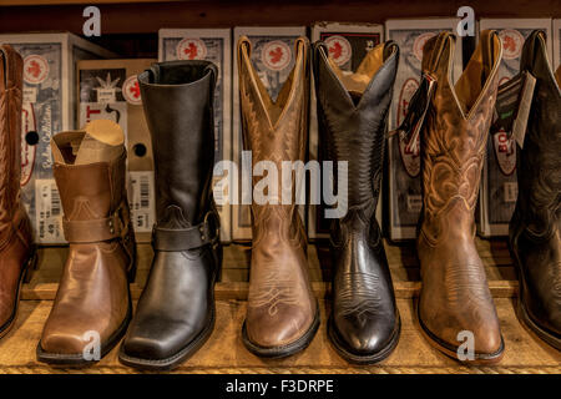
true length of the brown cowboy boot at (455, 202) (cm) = 36.2
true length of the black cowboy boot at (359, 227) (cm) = 34.2
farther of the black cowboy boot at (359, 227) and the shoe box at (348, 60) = shoe box
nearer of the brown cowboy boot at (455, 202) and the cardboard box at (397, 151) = brown cowboy boot
